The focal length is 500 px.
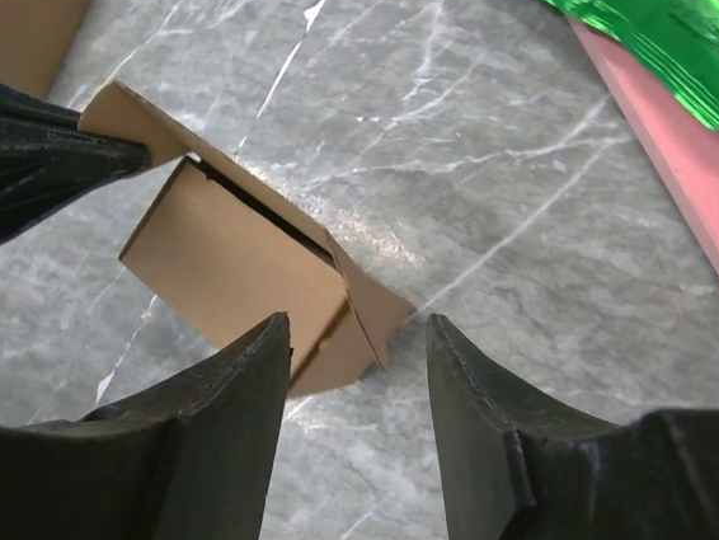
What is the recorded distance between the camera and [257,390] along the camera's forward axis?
0.11m

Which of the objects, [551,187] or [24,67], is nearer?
[551,187]

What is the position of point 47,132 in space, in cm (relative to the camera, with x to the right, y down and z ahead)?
(-11.9, -5.3, 19.2)

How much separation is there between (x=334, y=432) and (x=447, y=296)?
0.11 meters

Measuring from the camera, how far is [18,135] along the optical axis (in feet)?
0.60

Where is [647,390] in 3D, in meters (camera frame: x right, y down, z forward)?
(0.162, 0.068, 0.275)

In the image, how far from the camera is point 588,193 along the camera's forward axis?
0.30m

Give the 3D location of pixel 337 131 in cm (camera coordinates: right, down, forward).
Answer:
(-1.5, -9.4, 33.7)

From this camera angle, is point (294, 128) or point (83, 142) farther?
point (294, 128)

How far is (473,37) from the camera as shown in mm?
325

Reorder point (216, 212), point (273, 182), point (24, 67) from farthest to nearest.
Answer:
point (24, 67), point (273, 182), point (216, 212)

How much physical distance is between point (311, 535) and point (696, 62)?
1.068ft

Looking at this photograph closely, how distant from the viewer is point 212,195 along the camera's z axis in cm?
23.2

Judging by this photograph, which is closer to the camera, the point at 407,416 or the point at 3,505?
the point at 3,505

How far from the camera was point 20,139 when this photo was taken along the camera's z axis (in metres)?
0.18

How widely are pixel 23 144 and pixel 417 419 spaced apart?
9.40 inches

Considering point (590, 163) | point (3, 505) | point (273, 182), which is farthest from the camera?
point (273, 182)

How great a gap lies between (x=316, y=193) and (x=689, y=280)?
9.09 inches

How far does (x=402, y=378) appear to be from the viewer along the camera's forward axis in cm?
30.6

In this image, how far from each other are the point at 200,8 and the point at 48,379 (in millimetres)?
294

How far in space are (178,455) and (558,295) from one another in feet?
0.87

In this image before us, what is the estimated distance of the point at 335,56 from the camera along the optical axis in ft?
1.13

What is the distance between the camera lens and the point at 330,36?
348 mm
